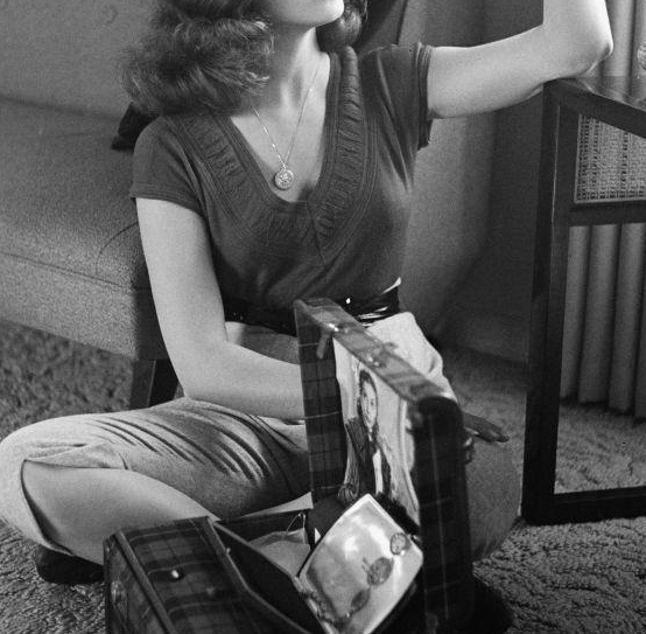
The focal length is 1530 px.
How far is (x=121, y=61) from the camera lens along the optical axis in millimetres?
2148

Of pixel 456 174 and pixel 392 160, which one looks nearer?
pixel 392 160

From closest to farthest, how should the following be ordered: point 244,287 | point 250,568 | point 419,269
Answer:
point 250,568 → point 244,287 → point 419,269

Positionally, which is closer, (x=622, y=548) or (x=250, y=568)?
(x=250, y=568)

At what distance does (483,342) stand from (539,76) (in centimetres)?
108

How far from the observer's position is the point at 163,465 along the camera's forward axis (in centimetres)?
187

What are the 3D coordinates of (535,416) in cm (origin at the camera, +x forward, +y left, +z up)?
(228, -31, -15)

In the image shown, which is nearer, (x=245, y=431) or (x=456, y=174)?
(x=245, y=431)

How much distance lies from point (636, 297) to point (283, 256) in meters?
0.92

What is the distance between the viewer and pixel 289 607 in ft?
5.34

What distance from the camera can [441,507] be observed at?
1.50 meters

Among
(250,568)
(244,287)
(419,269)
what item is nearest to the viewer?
(250,568)

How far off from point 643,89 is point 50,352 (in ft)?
4.43

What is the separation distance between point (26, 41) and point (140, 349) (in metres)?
1.13

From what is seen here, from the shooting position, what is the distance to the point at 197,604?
1602mm

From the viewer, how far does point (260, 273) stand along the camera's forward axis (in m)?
1.94

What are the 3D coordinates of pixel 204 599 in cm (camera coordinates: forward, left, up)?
(161, 12, -29)

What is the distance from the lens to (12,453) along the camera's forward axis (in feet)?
6.08

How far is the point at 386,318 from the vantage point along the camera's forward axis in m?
2.00

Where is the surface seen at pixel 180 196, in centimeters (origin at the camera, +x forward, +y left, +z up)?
(191, 18, 15)

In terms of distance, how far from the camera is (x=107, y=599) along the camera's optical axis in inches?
68.9

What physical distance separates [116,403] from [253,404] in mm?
834

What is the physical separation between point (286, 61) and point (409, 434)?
674 mm
